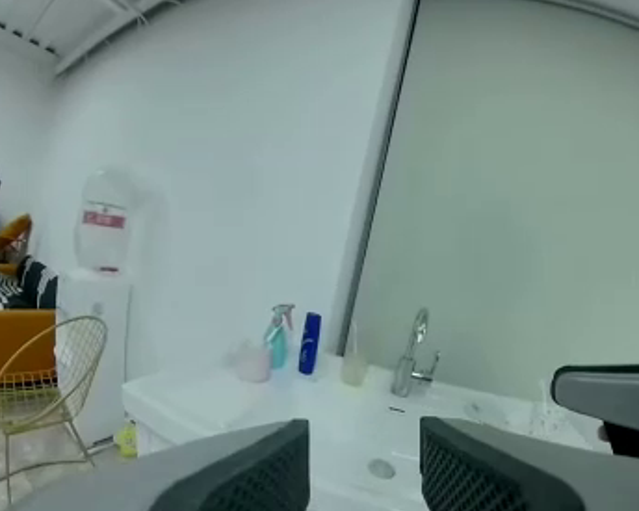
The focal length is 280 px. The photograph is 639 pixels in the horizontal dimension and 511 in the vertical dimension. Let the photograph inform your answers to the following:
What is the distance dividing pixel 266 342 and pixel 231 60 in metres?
1.299

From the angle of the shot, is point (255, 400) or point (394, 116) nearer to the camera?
point (255, 400)

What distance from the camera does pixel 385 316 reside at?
914 millimetres

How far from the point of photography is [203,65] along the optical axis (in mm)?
1302

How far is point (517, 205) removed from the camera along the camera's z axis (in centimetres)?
79.0

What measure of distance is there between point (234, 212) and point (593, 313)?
1.308m

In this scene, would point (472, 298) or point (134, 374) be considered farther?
point (134, 374)

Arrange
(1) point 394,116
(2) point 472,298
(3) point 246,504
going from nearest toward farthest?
(3) point 246,504
(2) point 472,298
(1) point 394,116

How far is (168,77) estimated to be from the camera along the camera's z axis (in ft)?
4.686

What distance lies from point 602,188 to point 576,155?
15.0cm

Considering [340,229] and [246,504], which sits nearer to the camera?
[246,504]

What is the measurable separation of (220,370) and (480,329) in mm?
785

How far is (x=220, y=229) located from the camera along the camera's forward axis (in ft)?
3.507

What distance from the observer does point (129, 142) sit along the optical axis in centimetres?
147.8

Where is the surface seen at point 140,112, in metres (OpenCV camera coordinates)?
(-1.073, -0.853, 1.484)

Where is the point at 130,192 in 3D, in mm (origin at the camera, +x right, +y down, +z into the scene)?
(-904, -311, 1244)

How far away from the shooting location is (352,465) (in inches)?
14.83

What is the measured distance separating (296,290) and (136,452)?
3.788ft

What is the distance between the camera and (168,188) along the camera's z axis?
1241 millimetres

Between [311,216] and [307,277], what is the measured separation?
19.9 cm

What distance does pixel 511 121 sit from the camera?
82.8cm

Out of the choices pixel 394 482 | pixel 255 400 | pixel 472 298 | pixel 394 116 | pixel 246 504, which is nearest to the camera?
pixel 246 504

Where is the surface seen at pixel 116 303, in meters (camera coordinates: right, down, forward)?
(-0.967, 0.206, 1.196)
